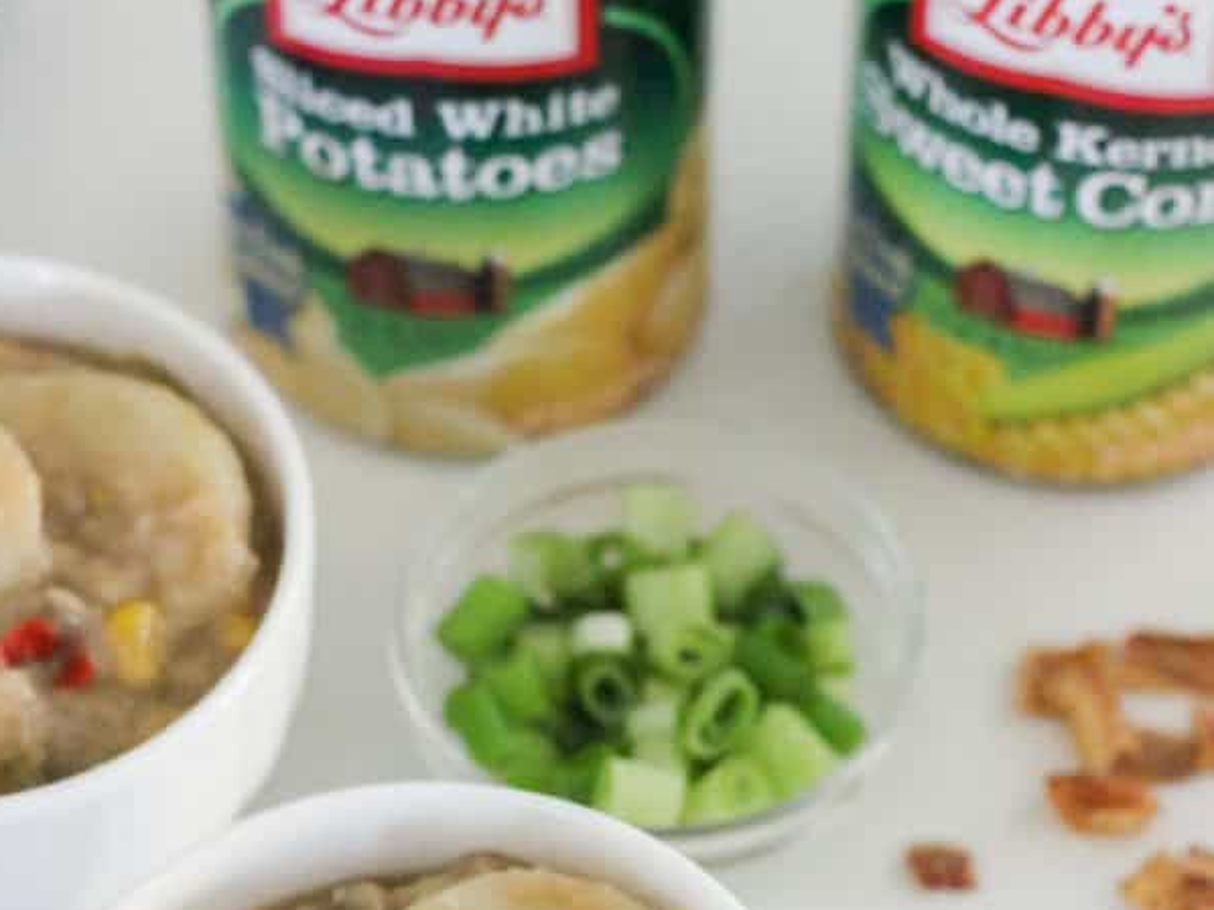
width (the small glass bowl @ (719, 486)):
81 mm
the small glass bowl @ (719, 486) range from camera:
775 mm
